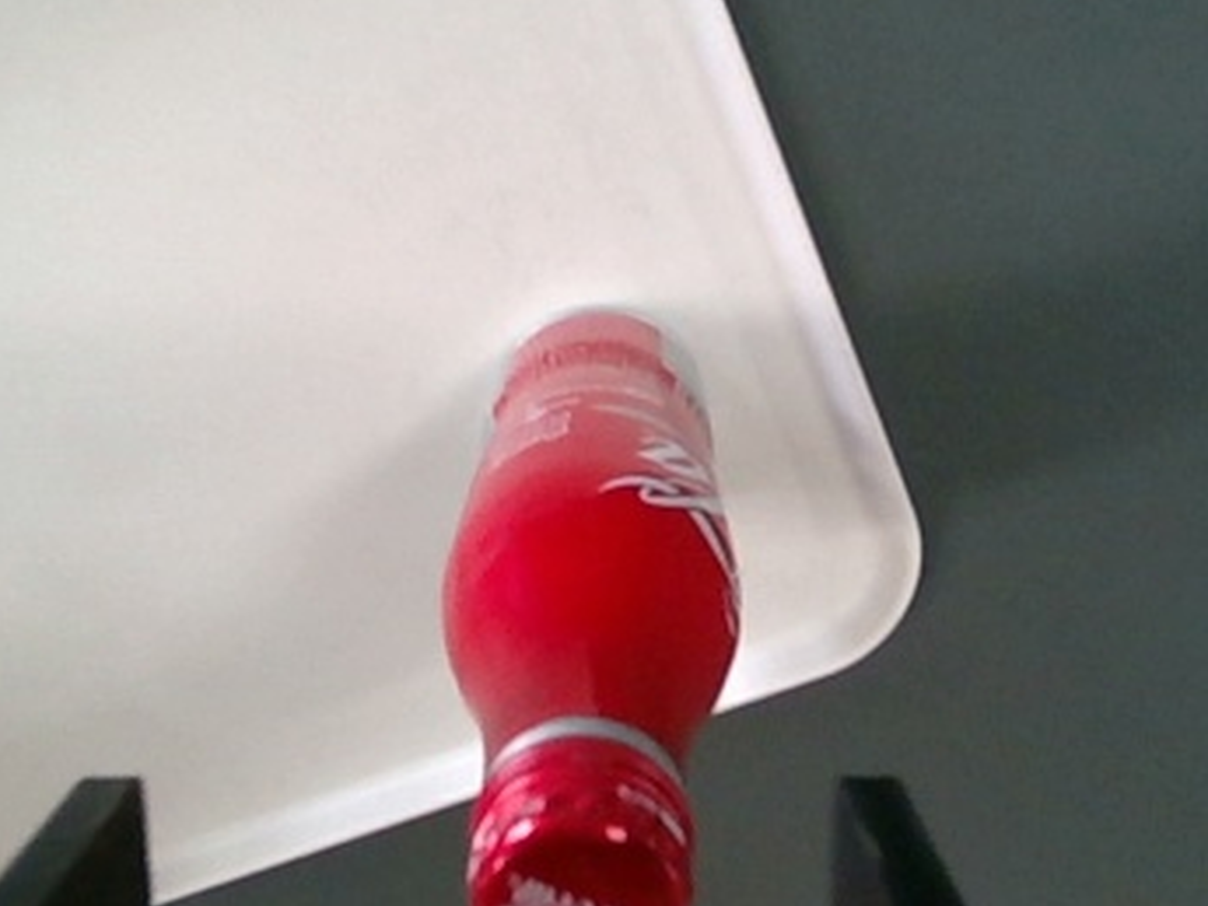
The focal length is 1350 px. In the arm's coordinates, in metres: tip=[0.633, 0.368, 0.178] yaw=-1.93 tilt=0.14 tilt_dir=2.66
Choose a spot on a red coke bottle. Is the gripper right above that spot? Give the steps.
Red coke bottle: at (586, 603)
Going straight down, the gripper lands at: (497, 643)
Offset right in the image ≈ 0.013 m
Offset up in the image ≈ 0.004 m
Image right, in the arm's axes = (cos(yaw), sin(yaw)) = (cos(-1.93), sin(-1.93)) = (-0.352, -0.936)
Image up, in the arm's axes = (-sin(yaw), cos(yaw)) = (0.936, -0.352)
Move = offset right × image right + offset up × image up = 0.013 × (-0.352, -0.936) + 0.004 × (0.936, -0.352) = (-0.001, -0.014) m
Goal = tip + move = (0.633, 0.368) + (-0.001, -0.014) = (0.632, 0.354) m
Distance to move = √((-0.001)² + (-0.014)²) = 0.014 m
Lined up (within 0.02 m)? 0.014 < 0.02, so yes
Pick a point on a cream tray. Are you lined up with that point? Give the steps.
Cream tray: at (57, 250)
Going straight down, the gripper lands at: (497, 643)
Offset right in the image ≈ -0.115 m
Offset up in the image ≈ 0.033 m
Image right, in the arm's axes = (cos(yaw), sin(yaw)) = (cos(-1.93), sin(-1.93)) = (-0.352, -0.936)
Image up, in the arm's axes = (-sin(yaw), cos(yaw)) = (0.936, -0.352)
Move = offset right × image right + offset up × image up = -0.115 × (-0.352, -0.936) + 0.033 × (0.936, -0.352) = (0.071, 0.096) m
Goal = tip + move = (0.633, 0.368) + (0.071, 0.096) = (0.704, 0.464) m
Distance to move = √(0.071² + 0.096²) = 0.119 m
Lined up (within 0.02 m)? 0.119 ≥ 0.02, so no
